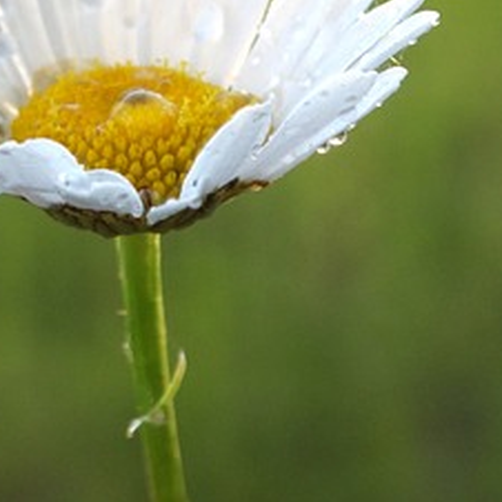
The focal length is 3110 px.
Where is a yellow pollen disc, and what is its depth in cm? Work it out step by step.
Position in the image: (132, 121)
Opposite edges: (18, 116), (247, 103)
Span in pixels = √((247 - 18)² + (116 - 103)²) = 229 px
True span ≈ 1.5 cm
Depth = focal length × true span / span in pixels = 3110 × 1.5 / 229 = 20.4 cm
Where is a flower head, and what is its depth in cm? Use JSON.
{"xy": [123, 58], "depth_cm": 21.2}
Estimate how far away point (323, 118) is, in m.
0.176
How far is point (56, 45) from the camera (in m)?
0.209
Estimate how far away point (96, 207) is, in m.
0.177
